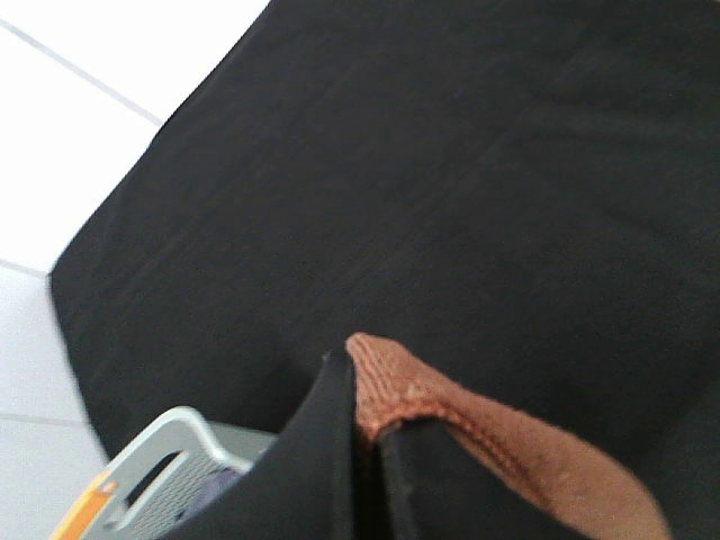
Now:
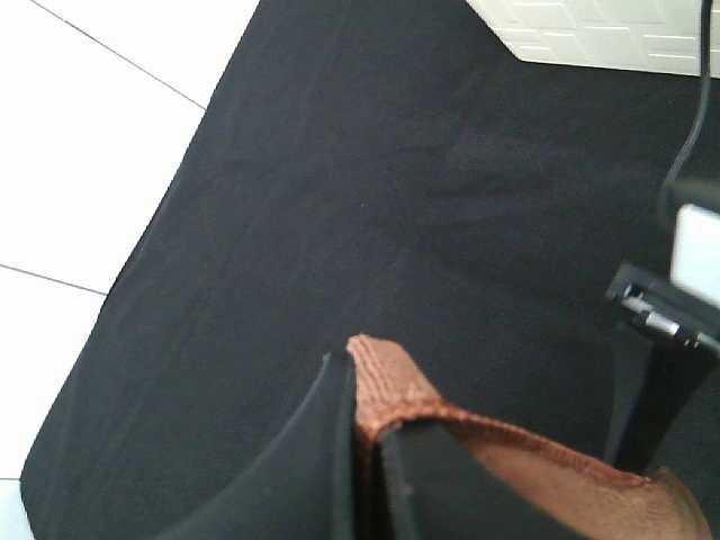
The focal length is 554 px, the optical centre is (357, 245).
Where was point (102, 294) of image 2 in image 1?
[157, 121]
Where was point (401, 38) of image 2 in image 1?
out of view
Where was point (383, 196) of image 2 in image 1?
[484, 88]
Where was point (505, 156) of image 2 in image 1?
[632, 75]
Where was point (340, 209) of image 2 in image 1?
[433, 92]
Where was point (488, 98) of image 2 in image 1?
[629, 10]
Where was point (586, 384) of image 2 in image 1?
[654, 311]
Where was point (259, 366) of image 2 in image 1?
[313, 226]
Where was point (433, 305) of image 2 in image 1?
[512, 207]
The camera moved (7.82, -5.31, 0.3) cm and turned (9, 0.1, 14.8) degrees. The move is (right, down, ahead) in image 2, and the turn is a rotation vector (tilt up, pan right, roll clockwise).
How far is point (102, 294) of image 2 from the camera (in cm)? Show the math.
Match in image 1: (157, 121)
Lens distortion: small
Corrected for the turn = (157, 121) rotated by (-9, -0.1, -14.8) degrees = (145, 263)
Parallax in x = 145 − 102 = 43 px
Pixels from centre = 145 − 357 = -212 px
Depth = (focal length × move right − pixels from centre × move ahead) / parallax = (554 × 7.82 − (-212) × 0.3) / 43 = (4332.28 − (-63.6)) / 43 = 4395.88 / 43 = 102.2 cm
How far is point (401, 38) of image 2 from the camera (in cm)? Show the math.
Match in image 1: out of view, so can't triangulate
Estimated depth ≈ 75.2 cm
